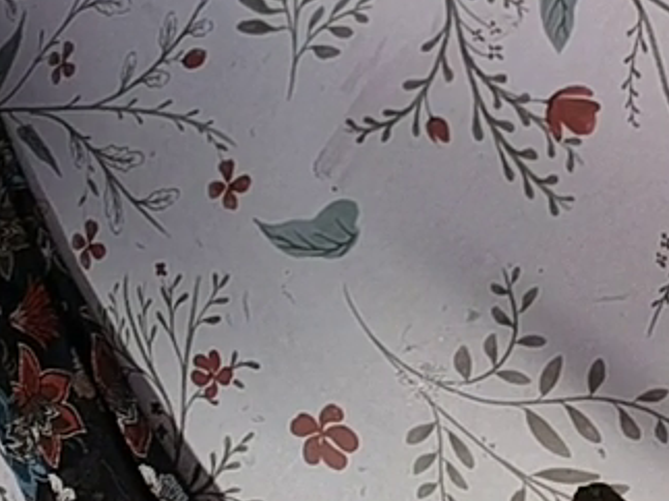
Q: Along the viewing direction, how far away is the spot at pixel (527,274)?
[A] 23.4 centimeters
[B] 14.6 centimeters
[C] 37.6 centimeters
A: B
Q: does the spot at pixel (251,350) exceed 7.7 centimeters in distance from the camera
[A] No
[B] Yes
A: B
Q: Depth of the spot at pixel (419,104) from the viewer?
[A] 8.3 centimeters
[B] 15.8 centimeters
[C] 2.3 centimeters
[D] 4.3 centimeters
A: B
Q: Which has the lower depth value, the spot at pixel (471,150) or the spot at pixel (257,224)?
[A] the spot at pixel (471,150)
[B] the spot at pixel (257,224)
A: A
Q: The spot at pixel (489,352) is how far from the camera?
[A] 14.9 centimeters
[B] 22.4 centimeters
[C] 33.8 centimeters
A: A
